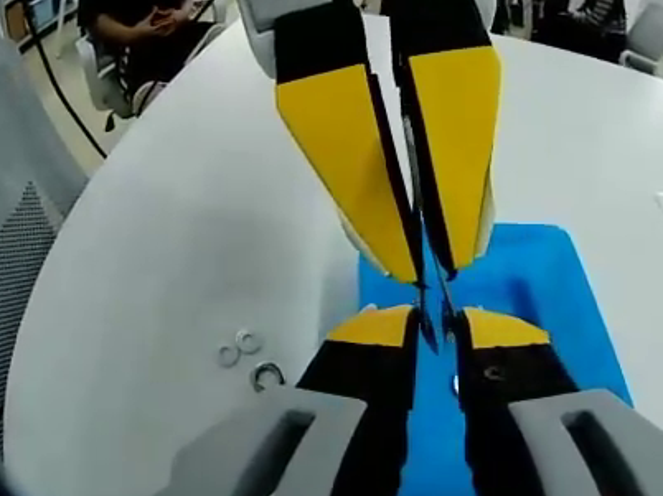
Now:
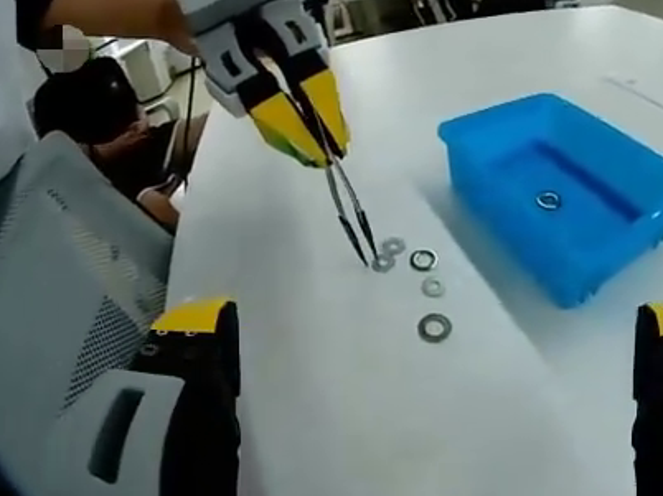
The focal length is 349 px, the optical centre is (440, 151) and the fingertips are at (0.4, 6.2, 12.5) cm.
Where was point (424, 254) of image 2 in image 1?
[274, 374]
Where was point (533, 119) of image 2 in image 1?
[531, 250]
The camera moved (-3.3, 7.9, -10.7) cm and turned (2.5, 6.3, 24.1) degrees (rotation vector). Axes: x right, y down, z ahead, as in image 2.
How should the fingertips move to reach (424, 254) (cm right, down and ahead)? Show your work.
Same point in image 1: (274, 374)
Lens distortion: too large to triangulate
Estimated depth ≈ 23.1 cm
Right of the camera ≈ -1.1 cm
Down from the camera ≈ 7.0 cm
From the fingertips = (right, down, depth) - fingertips = (-1.1, 7.0, 23.1) - (0.4, 6.2, 12.5) = (-1.5, 0.8, 10.6) cm
Between the fingers? no
